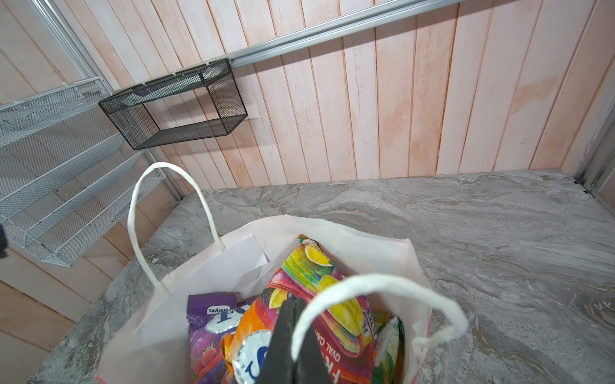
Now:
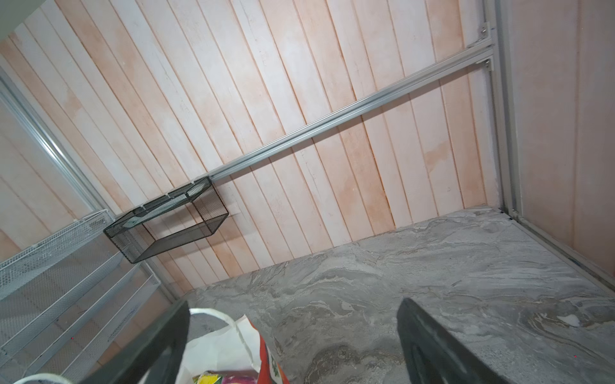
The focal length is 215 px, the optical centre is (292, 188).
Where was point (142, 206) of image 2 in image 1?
[144, 84]
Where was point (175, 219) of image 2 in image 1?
[183, 110]
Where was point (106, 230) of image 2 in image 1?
[101, 104]
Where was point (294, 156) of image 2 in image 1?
[343, 53]
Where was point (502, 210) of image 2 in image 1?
[576, 180]
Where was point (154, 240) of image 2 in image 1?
[158, 129]
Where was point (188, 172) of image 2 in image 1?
[201, 49]
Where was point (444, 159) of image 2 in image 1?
[540, 100]
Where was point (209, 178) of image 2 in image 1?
[228, 61]
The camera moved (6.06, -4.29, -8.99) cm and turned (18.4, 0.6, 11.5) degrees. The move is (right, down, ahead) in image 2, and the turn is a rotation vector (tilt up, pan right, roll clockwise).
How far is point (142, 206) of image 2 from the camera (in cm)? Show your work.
In image 1: (144, 84)
Lens distortion: small, but non-square pixels can throw off triangulation
Depth ≈ 71.1 cm
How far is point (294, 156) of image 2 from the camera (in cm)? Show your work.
In image 1: (343, 53)
Lens distortion: small, but non-square pixels can throw off triangulation
Depth ≈ 63.5 cm
